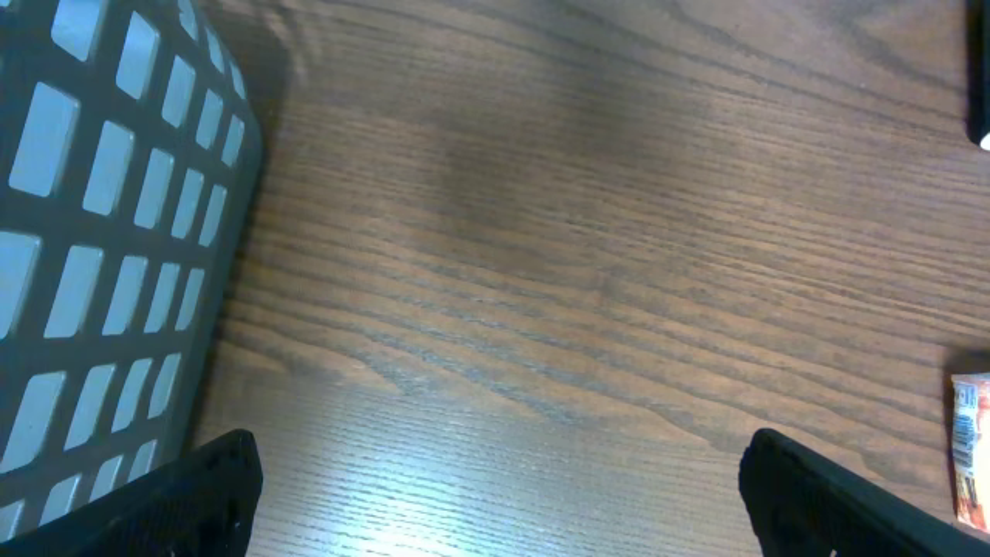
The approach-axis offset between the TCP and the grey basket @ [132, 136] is 3.2 inches.
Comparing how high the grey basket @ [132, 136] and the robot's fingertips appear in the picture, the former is higher.
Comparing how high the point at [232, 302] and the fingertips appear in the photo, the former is higher.
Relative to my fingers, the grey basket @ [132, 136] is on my left.
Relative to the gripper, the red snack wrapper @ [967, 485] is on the right.
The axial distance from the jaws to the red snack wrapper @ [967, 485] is 4.4 inches.
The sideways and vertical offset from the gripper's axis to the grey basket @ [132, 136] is 4.3 inches to the left and 1.8 inches up.
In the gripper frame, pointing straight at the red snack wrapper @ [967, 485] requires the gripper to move down.
